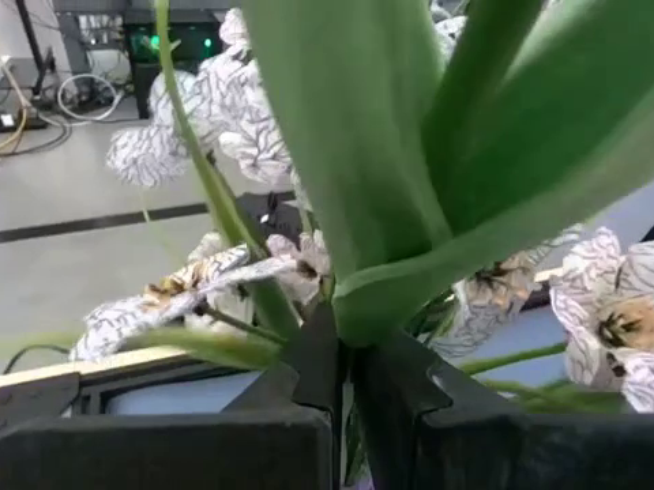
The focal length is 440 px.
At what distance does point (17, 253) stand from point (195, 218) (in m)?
0.619

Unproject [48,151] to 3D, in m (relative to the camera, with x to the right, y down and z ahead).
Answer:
(-1.233, -0.413, 1.881)

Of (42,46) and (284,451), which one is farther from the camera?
(42,46)

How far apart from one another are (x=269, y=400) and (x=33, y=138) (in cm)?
235.3

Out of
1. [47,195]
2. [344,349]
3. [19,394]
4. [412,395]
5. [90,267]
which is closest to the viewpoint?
[412,395]

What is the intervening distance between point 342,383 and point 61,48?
2.865 metres

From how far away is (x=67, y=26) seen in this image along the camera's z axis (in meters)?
2.177

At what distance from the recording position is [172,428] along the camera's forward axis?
0.034m

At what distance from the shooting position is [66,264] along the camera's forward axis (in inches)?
57.06

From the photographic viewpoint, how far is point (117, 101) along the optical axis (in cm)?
223.4

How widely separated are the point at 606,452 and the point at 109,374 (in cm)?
35.5

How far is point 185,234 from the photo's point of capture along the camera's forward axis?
161.9 centimetres

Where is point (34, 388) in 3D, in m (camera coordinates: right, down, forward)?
(-0.209, 0.103, 0.302)

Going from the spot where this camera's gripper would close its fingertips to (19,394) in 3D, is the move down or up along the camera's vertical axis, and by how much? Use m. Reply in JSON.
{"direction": "down", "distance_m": 0.085}

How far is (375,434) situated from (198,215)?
170.5 centimetres

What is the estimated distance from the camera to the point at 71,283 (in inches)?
55.02

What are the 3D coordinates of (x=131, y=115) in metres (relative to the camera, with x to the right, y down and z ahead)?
(-0.984, -0.654, 2.167)

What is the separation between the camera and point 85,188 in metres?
1.733

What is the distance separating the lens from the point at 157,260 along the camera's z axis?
1505 millimetres

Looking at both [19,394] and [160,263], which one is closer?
[19,394]

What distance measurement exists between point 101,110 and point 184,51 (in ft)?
1.793

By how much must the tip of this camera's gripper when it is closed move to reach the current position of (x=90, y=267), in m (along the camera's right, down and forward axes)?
(-0.808, 0.056, 1.342)

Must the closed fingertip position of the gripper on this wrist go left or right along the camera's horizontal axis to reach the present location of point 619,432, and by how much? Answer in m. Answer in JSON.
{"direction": "right", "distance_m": 0.019}

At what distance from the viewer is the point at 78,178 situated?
176.9 cm

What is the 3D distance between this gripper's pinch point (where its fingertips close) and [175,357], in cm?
27.5

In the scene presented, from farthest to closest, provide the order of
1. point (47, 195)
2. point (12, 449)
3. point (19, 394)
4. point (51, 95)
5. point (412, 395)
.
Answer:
1. point (51, 95)
2. point (47, 195)
3. point (19, 394)
4. point (412, 395)
5. point (12, 449)

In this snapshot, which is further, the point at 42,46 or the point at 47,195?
the point at 42,46
